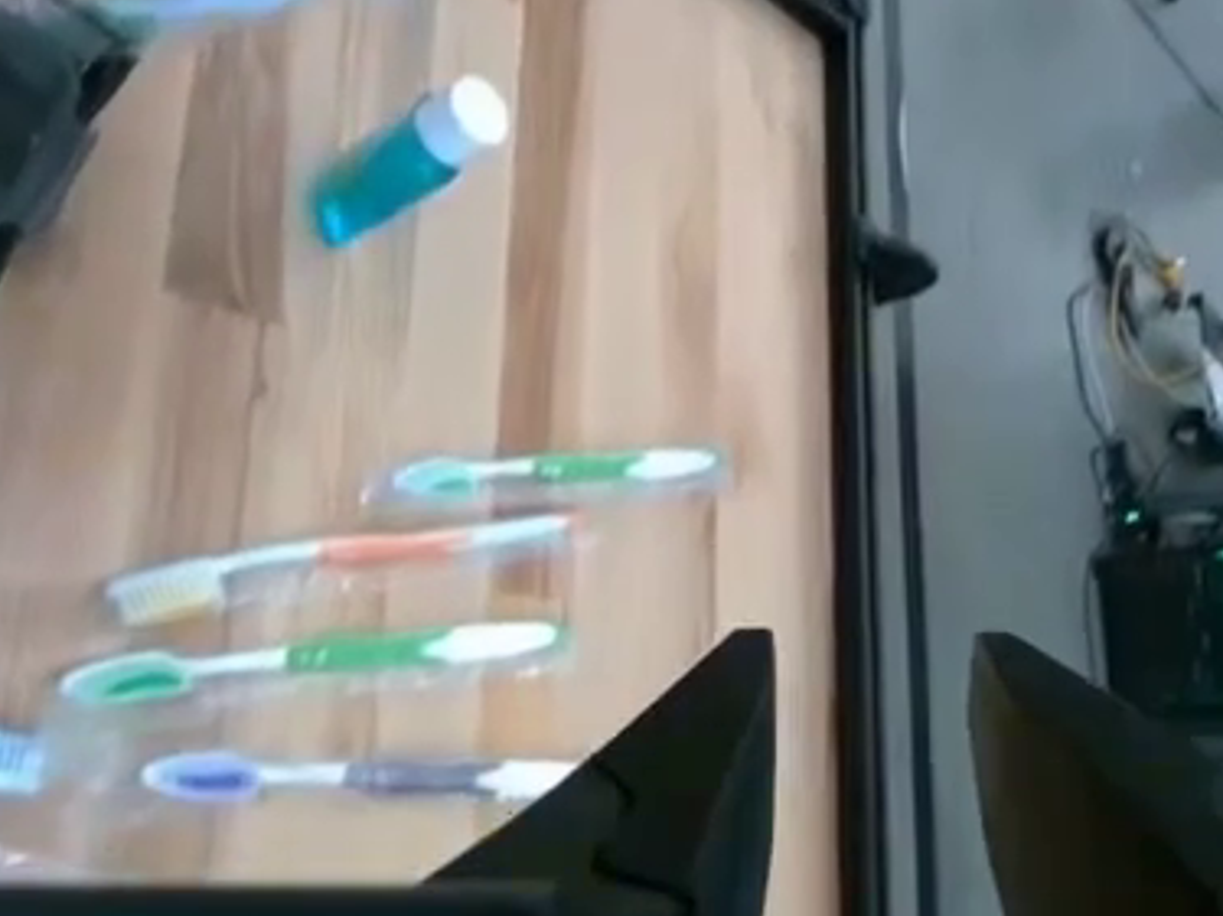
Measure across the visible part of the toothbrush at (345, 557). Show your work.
Real span ≈ 17.1 cm
Opposite edges: (111, 603), (562, 515)
Span in pixels = √((562 − 111)² + (603 − 515)²) = 460 px
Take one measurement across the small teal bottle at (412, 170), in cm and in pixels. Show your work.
Real span ≈ 2.5 cm
Opposite edges: (385, 129), (429, 194)
Span in pixels = √((429 − 385)² + (194 − 129)²) = 78 px
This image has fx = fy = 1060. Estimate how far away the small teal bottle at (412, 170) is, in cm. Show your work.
Depth = focal length × real span ÷ span in pixels = 1060 × 2.5 ÷ 78 = 34.0 cm
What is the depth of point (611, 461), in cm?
47.2
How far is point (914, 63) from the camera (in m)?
2.692
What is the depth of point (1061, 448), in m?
2.961
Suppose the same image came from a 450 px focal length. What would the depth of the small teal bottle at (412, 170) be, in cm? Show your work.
Depth = focal length × real span ÷ span in pixels = 450 × 2.5 ÷ 78 = 14.4 cm
